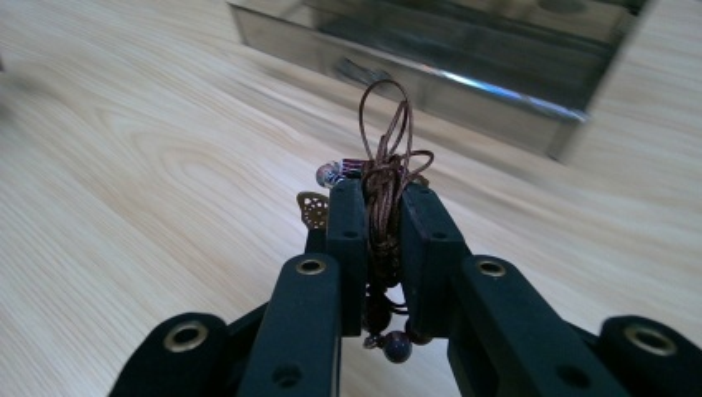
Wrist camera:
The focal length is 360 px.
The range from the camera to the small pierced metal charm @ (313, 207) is 10.1 cm.
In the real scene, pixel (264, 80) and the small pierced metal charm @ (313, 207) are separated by 21.1 cm, point to point.
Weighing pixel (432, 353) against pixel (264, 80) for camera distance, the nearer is pixel (432, 353).
